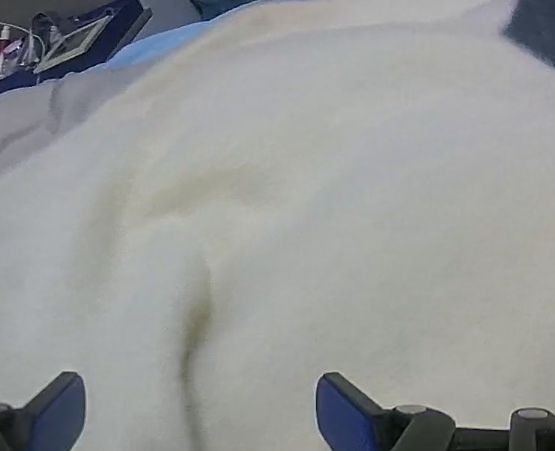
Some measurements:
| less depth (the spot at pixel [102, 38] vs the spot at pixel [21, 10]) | The spot at pixel [102, 38] |
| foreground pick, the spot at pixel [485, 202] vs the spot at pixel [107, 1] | The spot at pixel [485, 202] |
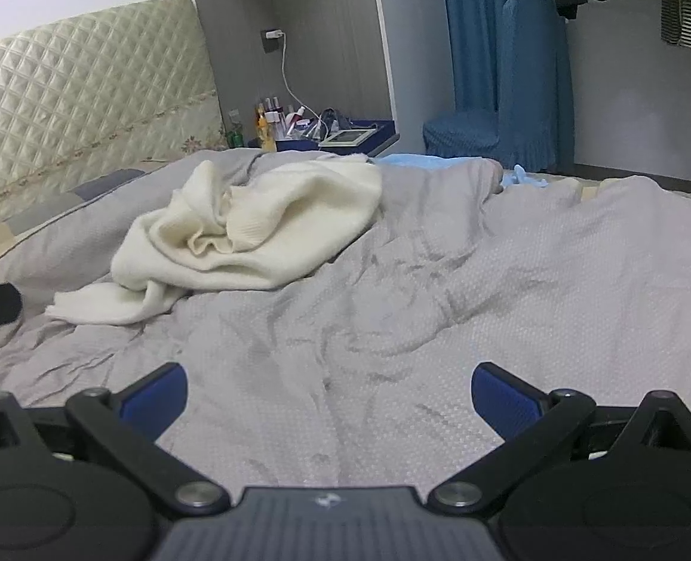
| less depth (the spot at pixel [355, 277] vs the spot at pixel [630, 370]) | The spot at pixel [630, 370] |
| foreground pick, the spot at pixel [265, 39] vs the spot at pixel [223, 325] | The spot at pixel [223, 325] |
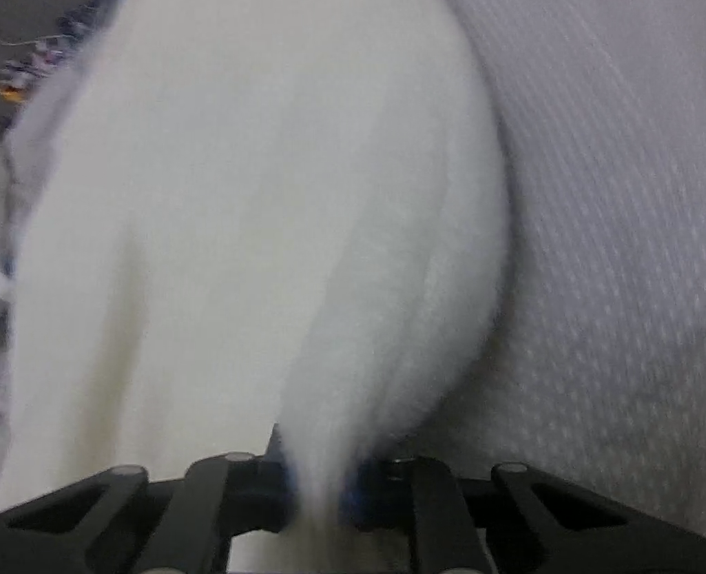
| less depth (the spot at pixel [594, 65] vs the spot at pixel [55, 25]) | The spot at pixel [594, 65] |
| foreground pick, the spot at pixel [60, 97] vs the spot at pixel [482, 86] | The spot at pixel [482, 86] |
